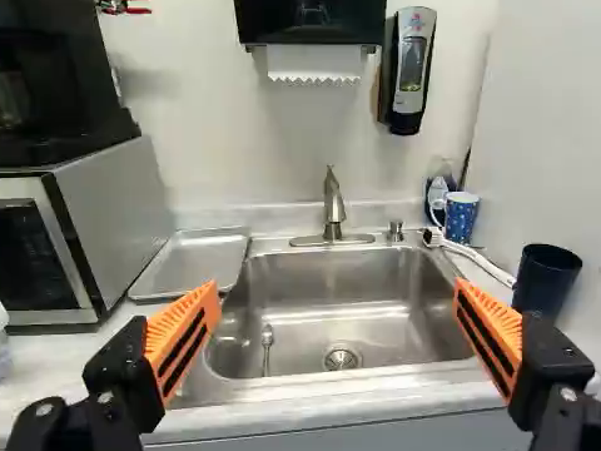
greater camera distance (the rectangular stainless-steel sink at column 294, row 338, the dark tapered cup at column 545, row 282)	The rectangular stainless-steel sink
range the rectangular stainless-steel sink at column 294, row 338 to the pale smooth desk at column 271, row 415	391 millimetres
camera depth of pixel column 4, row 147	540 millimetres
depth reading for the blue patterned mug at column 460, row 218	798 millimetres
